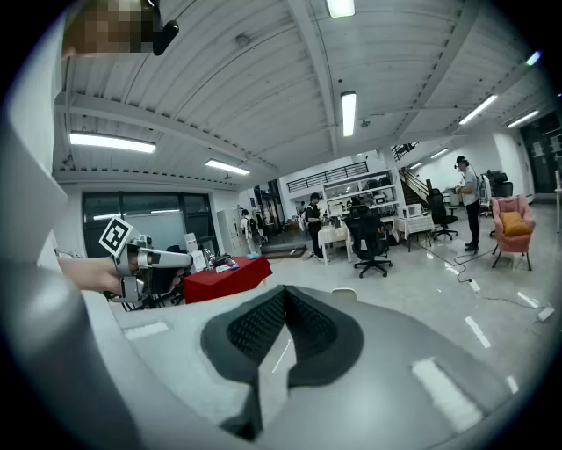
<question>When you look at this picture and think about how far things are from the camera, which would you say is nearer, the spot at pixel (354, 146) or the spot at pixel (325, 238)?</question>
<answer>the spot at pixel (325, 238)</answer>
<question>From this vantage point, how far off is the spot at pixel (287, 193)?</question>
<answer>roughly 22.4 feet</answer>
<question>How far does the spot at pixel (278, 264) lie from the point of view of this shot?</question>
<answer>roughly 11.2 feet</answer>
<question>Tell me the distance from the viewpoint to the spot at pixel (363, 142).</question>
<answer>roughly 10.7 feet</answer>
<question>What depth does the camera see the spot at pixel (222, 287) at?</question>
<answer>roughly 3.3 feet</answer>
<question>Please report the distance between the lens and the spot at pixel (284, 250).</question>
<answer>roughly 13.9 feet</answer>
